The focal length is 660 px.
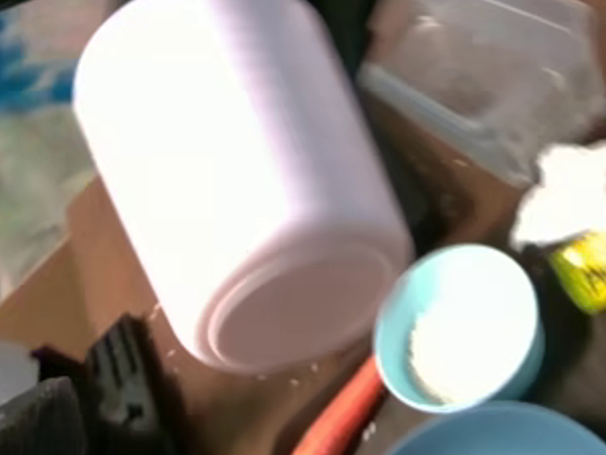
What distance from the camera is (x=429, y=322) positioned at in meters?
0.482

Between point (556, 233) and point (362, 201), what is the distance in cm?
36.0

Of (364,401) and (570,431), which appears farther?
(364,401)

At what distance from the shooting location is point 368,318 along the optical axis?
0.177m

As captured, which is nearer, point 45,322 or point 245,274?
point 245,274

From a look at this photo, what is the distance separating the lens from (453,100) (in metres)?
0.629

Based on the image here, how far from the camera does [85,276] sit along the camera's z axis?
88.2 centimetres

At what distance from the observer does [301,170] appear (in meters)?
0.146

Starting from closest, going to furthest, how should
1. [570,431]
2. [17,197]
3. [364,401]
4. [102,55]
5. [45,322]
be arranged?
[102,55]
[570,431]
[364,401]
[45,322]
[17,197]

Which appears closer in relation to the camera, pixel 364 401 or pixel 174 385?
pixel 364 401

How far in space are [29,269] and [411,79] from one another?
27.43 inches

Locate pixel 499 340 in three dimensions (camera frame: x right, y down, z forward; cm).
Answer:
(13.6, 7.8, 44.0)

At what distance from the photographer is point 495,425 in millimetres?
384

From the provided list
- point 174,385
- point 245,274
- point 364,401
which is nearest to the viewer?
point 245,274

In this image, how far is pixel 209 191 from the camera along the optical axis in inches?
5.83

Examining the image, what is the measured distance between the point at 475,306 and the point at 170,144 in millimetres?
352

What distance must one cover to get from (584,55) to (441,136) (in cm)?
16.6

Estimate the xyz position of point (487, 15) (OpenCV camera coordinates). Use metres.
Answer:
(0.177, -0.204, 0.601)

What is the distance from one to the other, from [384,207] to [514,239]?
1.212 feet

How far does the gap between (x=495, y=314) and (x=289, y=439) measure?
19.6 centimetres

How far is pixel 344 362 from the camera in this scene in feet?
1.765

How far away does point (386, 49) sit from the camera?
74.4 centimetres

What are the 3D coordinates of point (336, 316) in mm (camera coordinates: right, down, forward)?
(9, 23, 170)
